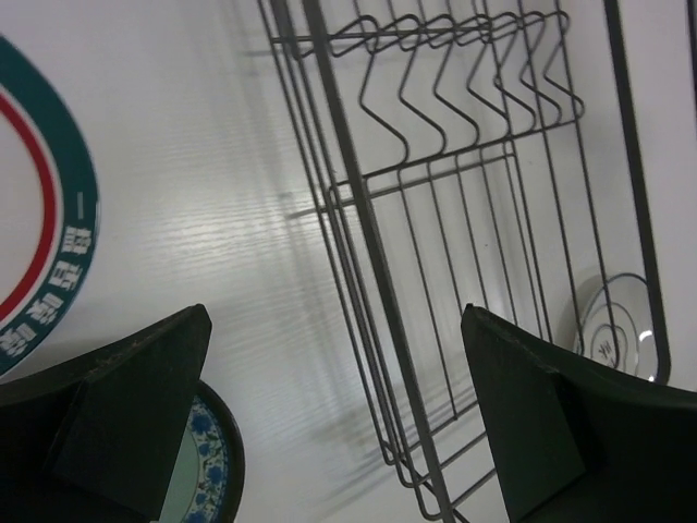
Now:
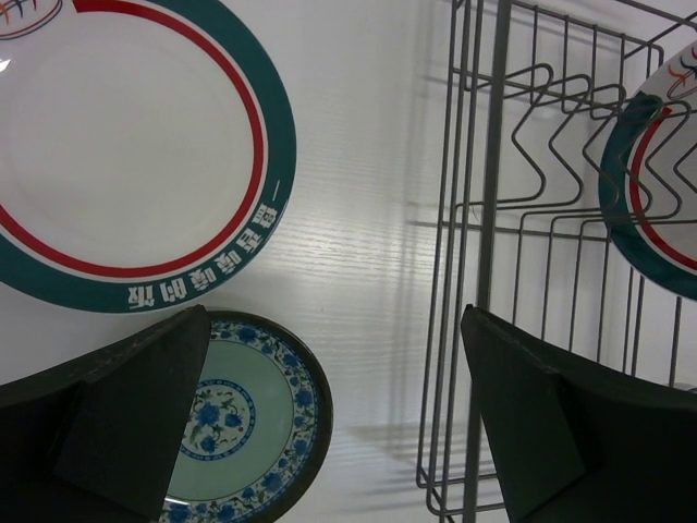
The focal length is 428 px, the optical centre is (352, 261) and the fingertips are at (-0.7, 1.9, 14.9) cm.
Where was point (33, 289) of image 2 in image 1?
out of view
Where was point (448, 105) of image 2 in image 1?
[280, 77]
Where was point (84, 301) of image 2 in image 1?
out of view
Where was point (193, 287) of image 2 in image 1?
[6, 354]
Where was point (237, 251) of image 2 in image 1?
[54, 292]
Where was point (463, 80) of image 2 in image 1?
[287, 48]
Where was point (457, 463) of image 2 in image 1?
[410, 425]
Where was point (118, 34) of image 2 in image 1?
out of view
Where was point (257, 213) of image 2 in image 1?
[65, 239]
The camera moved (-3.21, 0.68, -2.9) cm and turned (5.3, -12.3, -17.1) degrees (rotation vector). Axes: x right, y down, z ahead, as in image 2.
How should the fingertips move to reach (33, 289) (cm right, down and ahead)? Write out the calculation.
Same point in image 1: out of view, so can't triangulate
Depth ≈ 23.2 cm
Right of the camera ≈ -17.5 cm
Down from the camera ≈ 1.5 cm
Offset = (right, down, depth) - fingertips = (-17.5, 1.5, 23.2) - (-0.7, 1.9, 14.9) = (-16.8, -0.4, 8.3) cm
Between the fingers? no
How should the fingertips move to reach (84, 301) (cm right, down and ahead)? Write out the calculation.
Same point in image 1: out of view, so can't triangulate
Depth ≈ 23.9 cm
Right of the camera ≈ -15.2 cm
Down from the camera ≈ 2.2 cm
Offset = (right, down, depth) - fingertips = (-15.2, 2.2, 23.9) - (-0.7, 1.9, 14.9) = (-14.5, 0.3, 9.0) cm
Between the fingers? no
